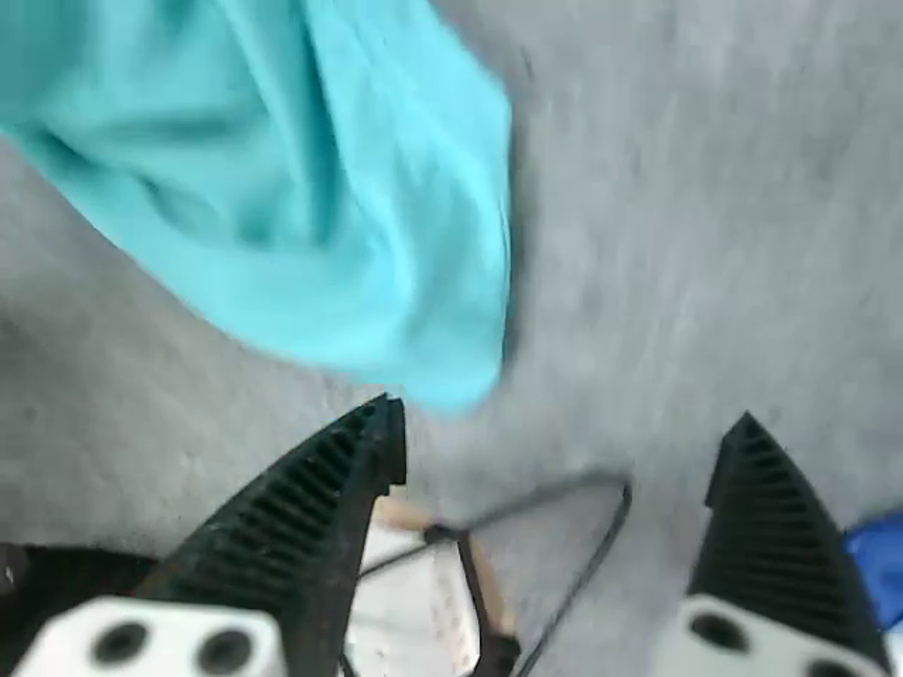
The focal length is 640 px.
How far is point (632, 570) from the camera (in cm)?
26.5
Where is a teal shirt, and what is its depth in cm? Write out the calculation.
Location: (312, 185)
Edge pixels: (72, 205), (510, 205)
Span in the image = 510 - 72 = 438 px
Actual span ≈ 14.5 cm
Distance from the camera = focal length · actual span / span in the image = 640 · 14.5 / 438 = 21.2 cm
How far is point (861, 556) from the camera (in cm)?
24.7
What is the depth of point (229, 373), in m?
0.236
